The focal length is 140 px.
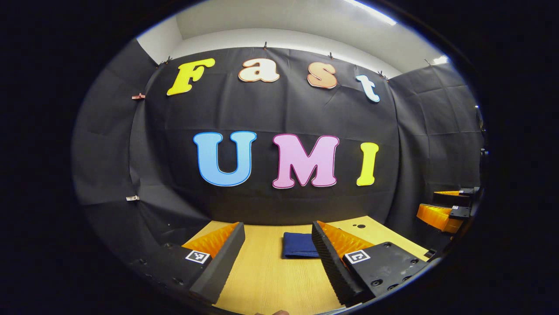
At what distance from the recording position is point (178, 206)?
680 millimetres

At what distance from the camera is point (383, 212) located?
2.459 feet

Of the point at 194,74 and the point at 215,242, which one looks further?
the point at 194,74

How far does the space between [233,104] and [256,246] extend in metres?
0.84

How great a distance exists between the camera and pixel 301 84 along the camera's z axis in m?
0.68

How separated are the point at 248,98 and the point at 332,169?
62.5 cm

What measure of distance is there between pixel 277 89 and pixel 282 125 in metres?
0.24

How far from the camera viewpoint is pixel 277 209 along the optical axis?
73.4 centimetres

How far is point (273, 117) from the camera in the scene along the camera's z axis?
0.68m

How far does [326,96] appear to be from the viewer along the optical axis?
690mm

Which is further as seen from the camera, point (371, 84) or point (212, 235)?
point (371, 84)

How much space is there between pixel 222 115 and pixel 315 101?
506mm

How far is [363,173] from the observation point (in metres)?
0.72

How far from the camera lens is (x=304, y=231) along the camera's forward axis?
0.71m

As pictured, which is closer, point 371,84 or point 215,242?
point 215,242

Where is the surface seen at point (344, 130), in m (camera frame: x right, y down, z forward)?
(0.364, -0.187, 0.699)

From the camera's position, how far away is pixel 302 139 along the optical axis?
690 millimetres

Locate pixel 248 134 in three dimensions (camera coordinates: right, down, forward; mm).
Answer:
(-152, -146, 676)

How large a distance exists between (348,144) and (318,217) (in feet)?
1.68

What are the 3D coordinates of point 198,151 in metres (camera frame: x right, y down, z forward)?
(-0.434, -0.053, 0.663)

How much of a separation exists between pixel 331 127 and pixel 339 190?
0.40 metres
